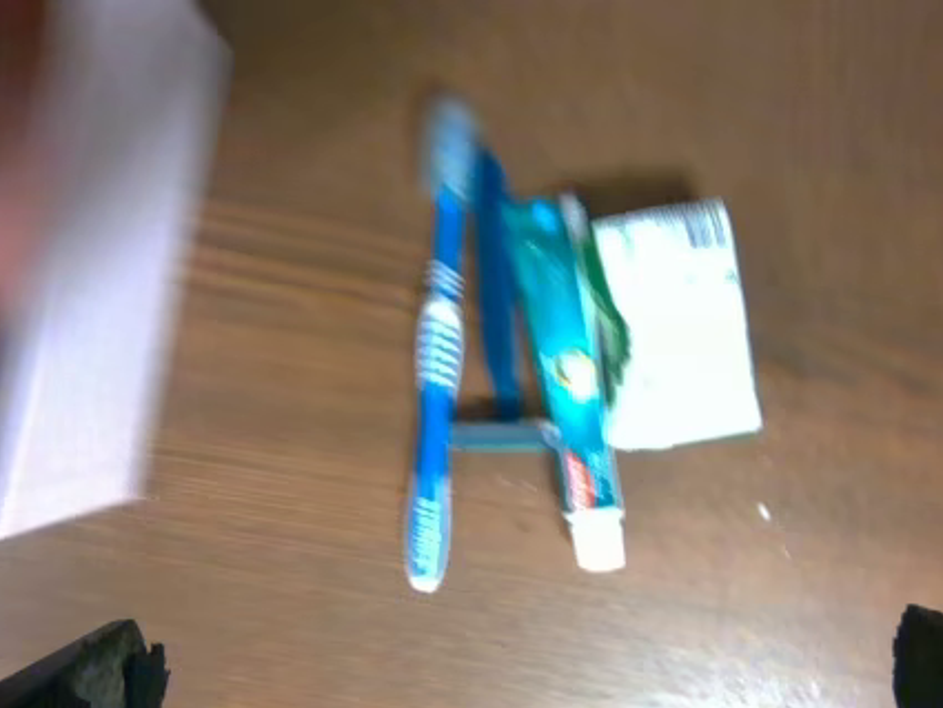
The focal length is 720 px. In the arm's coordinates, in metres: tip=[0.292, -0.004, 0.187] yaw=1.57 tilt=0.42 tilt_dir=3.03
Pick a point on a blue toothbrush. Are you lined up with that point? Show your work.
Blue toothbrush: pixel (449, 125)
Where the gripper would land: (472, 480)
Error right in the picture ≈ -0.011 m
Error up in the picture ≈ 0.143 m
Picture right, in the arm's axes = (cos(yaw), sin(yaw)) = (cos(1.57), sin(1.57)) = (0.001, 1.000)
Picture up, in the arm's axes = (-sin(yaw), cos(yaw)) = (-1.000, 0.001)
Move = error right * picture right + error up * picture up = -0.011 * (0.001, 1.000) + 0.143 * (-1.000, 0.001) = (-0.143, -0.011) m
Target = tip + move = (0.292, -0.004) + (-0.143, -0.011) = (0.149, -0.015) m
Distance to move = sqrt((-0.143)^2 + (-0.011)^2) = 0.143 m
Lined up (within 0.02 m)? 0.143 >= 0.02, so no
